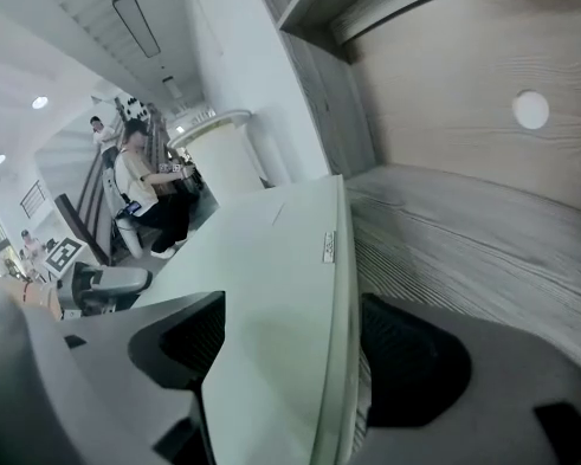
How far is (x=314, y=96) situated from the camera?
27.3 centimetres

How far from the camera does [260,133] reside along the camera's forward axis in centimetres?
114.3

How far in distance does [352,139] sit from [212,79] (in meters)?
2.372

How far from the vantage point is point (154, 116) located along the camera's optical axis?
106.03 inches

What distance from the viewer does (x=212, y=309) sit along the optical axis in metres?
0.078

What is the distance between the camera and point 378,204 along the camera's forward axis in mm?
263

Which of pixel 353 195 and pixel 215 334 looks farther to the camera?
pixel 353 195

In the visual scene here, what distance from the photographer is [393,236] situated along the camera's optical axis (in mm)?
202

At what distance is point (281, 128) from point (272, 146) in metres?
0.281

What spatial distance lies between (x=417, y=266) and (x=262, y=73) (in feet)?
3.011

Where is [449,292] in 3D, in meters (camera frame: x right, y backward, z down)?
(0.136, -0.124, 0.057)

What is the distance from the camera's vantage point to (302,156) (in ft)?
2.552

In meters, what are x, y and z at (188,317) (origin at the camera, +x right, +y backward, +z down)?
(-0.039, -0.062, 0.034)

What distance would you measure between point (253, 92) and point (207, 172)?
1.764 ft

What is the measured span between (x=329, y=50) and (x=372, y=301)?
418mm

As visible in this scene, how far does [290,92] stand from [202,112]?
4.844m

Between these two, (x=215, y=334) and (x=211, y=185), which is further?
(x=211, y=185)

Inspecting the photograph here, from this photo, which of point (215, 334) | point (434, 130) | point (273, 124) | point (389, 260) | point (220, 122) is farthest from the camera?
point (273, 124)

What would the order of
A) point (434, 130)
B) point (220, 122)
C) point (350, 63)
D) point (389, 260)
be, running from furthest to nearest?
point (220, 122)
point (350, 63)
point (434, 130)
point (389, 260)

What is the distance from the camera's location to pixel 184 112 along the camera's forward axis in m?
3.719

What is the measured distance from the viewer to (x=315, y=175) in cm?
77.1

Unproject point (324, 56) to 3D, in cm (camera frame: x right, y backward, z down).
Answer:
(6.7, -24.3, -33.4)

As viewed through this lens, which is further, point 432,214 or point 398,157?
point 398,157
